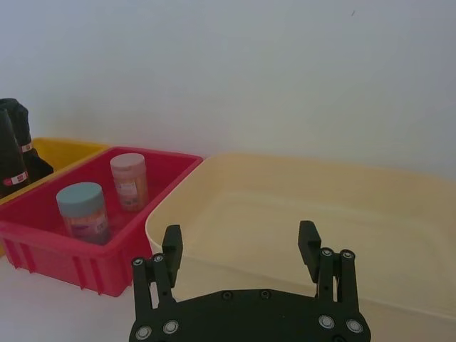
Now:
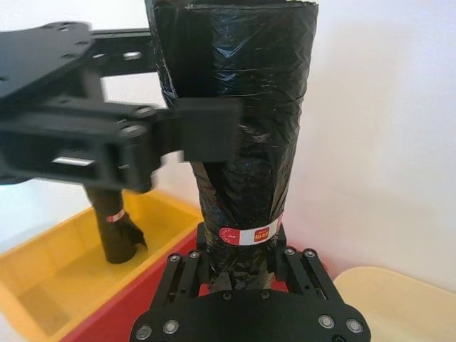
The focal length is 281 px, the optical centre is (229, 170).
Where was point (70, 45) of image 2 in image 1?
out of view
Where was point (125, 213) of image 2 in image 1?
[33, 148]
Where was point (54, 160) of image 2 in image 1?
out of view
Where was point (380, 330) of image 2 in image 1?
[245, 197]
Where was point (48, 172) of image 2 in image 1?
out of view
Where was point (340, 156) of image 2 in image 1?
[199, 72]
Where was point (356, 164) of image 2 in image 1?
[210, 77]
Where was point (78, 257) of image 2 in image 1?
out of view
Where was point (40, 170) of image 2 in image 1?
out of view
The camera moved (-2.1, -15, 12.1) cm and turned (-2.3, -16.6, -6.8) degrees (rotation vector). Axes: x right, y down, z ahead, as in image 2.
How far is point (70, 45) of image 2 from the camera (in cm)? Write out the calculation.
In image 1: out of view, so can't triangulate
Estimated depth ≈ 9.8 cm
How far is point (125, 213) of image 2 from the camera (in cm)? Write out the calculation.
In image 1: (33, 148)
Lens distortion: small
Corrected for the turn = (33, 148) rotated by (2.3, 16.6, 6.8) degrees = (139, 125)
Shift in y = 125 - 213 = -88 px
Pixels from centre = 125 - 170 = -45 px
Depth = (focal length · move down - pixels from centre · move ahead) / shift = (281 · (-15) - (-45) · 12.1) / (-88) = (-4215 - (-544.5)) / (-88) = -3670.5 / (-88) = 41.7 cm
